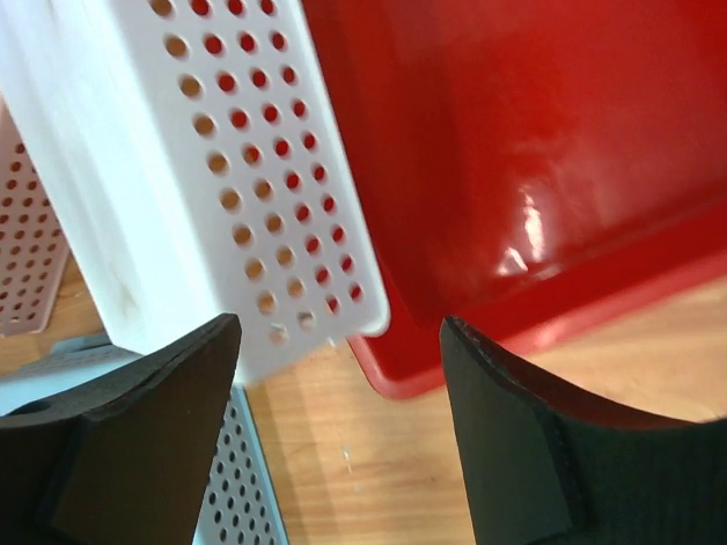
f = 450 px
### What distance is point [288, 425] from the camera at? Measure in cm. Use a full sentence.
In camera coordinates, point [288, 425] has a depth of 37.6 cm.

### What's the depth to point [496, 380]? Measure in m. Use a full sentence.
From the viewpoint of this photo, point [496, 380] is 0.092 m away.

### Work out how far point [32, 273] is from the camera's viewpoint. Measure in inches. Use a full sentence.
The distance between the lens and point [32, 273] is 15.4 in.

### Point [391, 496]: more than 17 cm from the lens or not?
yes

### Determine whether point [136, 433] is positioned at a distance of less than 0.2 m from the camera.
yes

